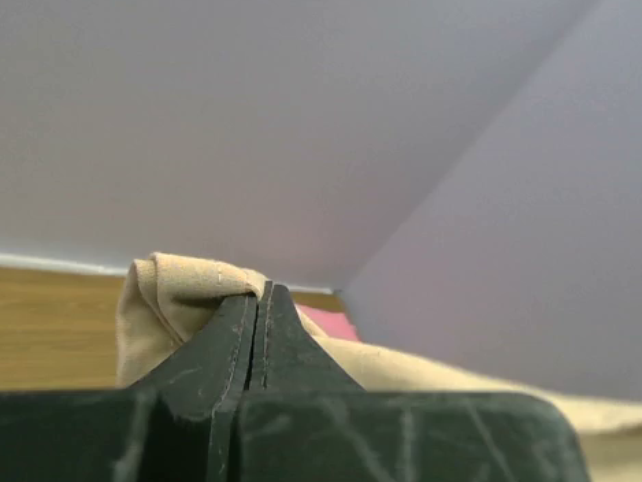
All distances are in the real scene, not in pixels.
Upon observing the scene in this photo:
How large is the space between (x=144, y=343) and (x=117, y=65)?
1.819ft

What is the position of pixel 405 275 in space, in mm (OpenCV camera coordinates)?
(173, 72, 1119)

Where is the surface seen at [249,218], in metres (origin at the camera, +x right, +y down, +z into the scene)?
(-0.124, -0.039, 0.920)

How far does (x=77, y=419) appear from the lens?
32 mm

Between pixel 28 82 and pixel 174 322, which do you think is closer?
pixel 174 322

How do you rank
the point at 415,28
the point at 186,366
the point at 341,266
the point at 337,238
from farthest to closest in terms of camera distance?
the point at 341,266, the point at 337,238, the point at 415,28, the point at 186,366

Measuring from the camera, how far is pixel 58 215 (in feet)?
2.428

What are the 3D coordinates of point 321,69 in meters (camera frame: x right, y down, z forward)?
(-0.001, -0.239, 0.744)

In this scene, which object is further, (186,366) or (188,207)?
(188,207)

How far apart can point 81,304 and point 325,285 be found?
0.559m

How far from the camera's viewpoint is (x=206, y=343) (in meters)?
0.097

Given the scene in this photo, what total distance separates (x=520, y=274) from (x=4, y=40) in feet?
2.752

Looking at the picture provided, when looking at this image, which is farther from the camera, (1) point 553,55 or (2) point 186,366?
(1) point 553,55

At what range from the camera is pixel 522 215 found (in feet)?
3.142

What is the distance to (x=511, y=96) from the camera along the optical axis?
0.968 m

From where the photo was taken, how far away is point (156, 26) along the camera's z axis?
1.964ft

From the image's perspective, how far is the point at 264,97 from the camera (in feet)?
2.429

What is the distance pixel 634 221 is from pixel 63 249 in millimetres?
864

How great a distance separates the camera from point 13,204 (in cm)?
69.4

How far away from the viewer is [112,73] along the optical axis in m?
0.617

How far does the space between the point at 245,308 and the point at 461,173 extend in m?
0.985

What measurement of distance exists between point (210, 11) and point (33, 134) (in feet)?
0.865

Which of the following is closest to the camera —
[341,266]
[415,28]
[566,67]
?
[415,28]
